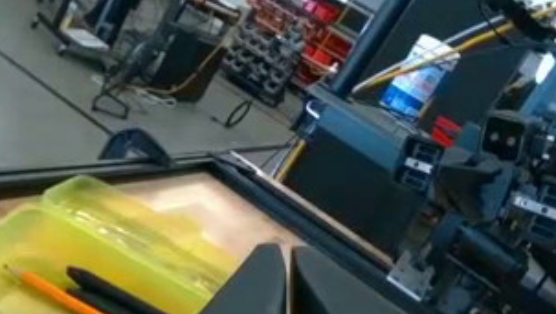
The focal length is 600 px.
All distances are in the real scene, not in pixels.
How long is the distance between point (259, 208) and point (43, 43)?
2659mm

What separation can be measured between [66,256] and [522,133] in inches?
15.70

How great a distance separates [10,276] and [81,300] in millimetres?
43

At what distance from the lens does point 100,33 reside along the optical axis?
313.3cm

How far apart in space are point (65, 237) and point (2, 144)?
1760 millimetres

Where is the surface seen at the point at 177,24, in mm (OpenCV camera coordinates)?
(-536, -693, 3102)

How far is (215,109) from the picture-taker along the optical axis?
10.984 ft

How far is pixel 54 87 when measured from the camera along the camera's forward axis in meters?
2.515

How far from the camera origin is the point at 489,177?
559mm

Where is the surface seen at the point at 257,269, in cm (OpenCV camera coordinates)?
(-0.3, 1.8, 9.4)

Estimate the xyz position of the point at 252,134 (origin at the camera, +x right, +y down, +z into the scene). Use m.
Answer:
(-0.149, -0.120, 3.269)

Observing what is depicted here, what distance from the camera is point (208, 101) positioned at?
3.374 m

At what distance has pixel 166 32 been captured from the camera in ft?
10.157

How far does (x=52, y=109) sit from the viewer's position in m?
2.342

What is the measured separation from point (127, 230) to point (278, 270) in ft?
1.121

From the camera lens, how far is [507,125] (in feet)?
1.815

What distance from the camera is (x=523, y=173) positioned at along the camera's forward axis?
549 mm
